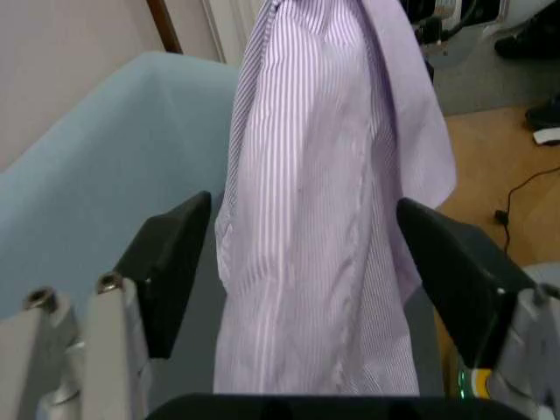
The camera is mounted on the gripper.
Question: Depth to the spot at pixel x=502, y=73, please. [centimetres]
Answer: Approx. 135.1cm.

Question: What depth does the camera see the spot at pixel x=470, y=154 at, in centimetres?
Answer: Approx. 116.2cm.

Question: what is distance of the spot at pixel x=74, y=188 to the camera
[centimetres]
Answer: Approx. 54.2cm.

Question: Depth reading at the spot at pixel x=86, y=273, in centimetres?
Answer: Approx. 55.4cm.

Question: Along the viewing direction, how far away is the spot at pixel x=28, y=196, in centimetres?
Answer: Approx. 47.7cm.

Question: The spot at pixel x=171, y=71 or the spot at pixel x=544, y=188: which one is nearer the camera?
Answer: The spot at pixel x=171, y=71.

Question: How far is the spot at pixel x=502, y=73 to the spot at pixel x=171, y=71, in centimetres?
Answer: Approx. 151.4cm.

